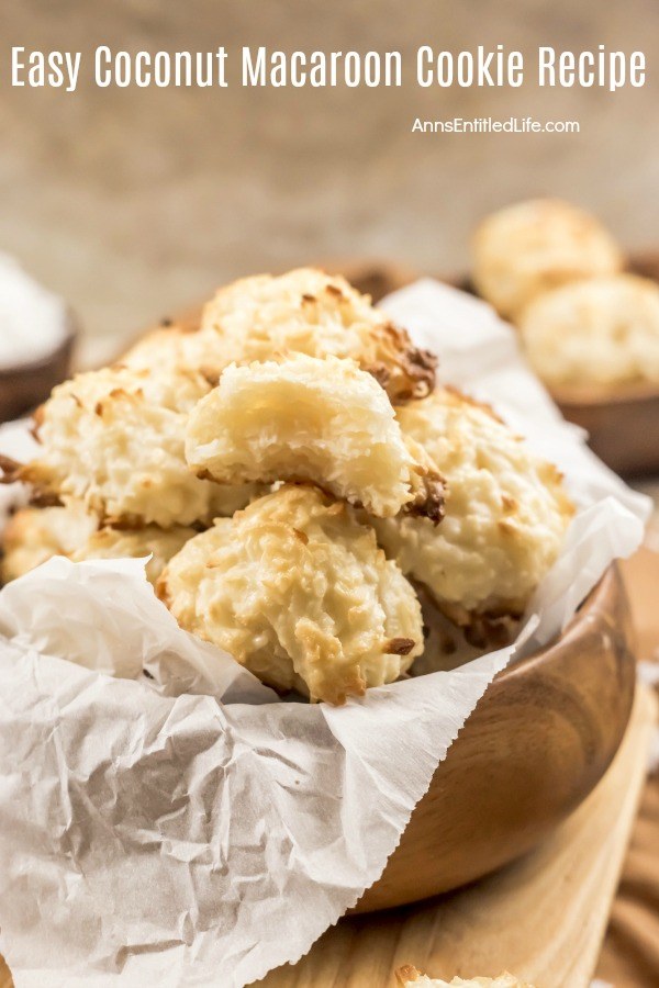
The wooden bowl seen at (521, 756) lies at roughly 43.9 cm from the camera.
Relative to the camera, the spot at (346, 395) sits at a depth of 41.4 cm.
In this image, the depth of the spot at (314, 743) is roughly 41.8 cm.
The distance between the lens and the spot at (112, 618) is 43.5 cm.
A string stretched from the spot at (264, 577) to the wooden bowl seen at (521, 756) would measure 7.7 cm.
